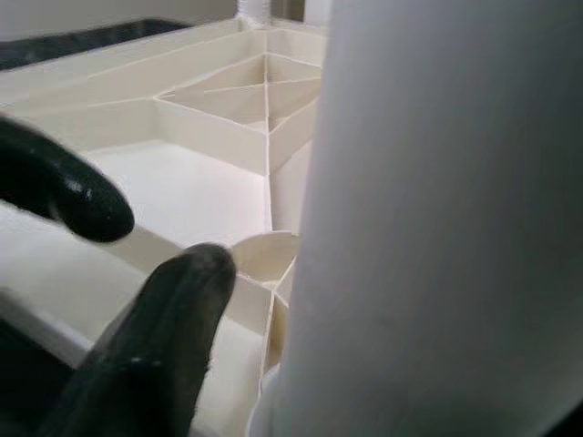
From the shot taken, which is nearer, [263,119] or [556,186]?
[556,186]

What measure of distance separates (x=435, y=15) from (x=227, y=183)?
187 millimetres

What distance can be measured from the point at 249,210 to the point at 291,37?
0.32 m

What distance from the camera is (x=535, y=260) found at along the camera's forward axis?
5.1cm

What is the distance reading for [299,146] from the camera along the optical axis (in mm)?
260

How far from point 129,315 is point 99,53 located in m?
0.31

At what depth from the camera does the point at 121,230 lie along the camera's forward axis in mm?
114

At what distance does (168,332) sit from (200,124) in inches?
7.71

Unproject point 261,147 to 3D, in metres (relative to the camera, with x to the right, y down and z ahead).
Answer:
(-0.018, -0.041, 0.227)

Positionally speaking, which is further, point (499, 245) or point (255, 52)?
point (255, 52)

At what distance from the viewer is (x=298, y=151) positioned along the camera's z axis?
0.842 ft

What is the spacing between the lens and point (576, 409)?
65 mm

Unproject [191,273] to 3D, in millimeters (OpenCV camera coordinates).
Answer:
(-21, 13, 77)

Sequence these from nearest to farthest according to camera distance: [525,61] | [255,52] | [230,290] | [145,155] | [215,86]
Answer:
[525,61]
[230,290]
[145,155]
[215,86]
[255,52]

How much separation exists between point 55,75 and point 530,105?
1.027ft

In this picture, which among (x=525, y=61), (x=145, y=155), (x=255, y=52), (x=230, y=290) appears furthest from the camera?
(x=255, y=52)

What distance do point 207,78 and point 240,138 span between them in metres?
0.10

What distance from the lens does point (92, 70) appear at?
0.942 ft

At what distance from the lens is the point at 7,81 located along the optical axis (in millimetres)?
244

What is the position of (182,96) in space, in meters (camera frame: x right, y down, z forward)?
(-0.079, -0.085, 0.269)

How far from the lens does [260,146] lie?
227mm

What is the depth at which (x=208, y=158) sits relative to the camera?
24.2 cm
